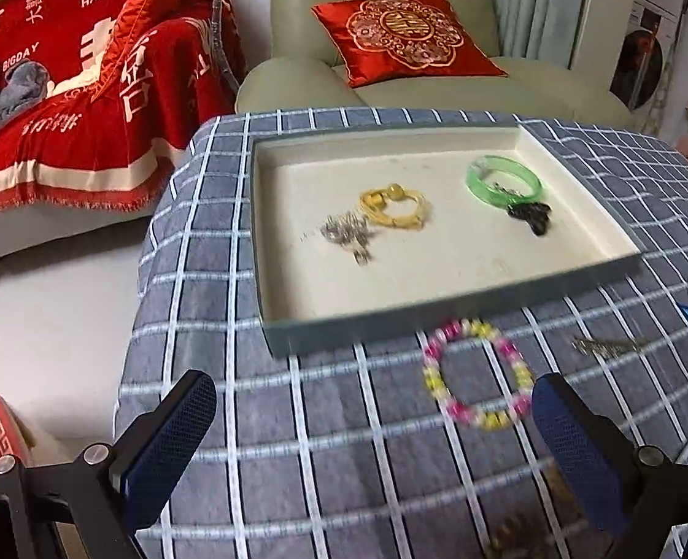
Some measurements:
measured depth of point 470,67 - 799 mm
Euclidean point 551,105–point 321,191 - 710 mm
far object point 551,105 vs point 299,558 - point 551,105
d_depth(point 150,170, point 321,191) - 439 mm
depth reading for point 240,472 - 173 mm
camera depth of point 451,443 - 179 mm
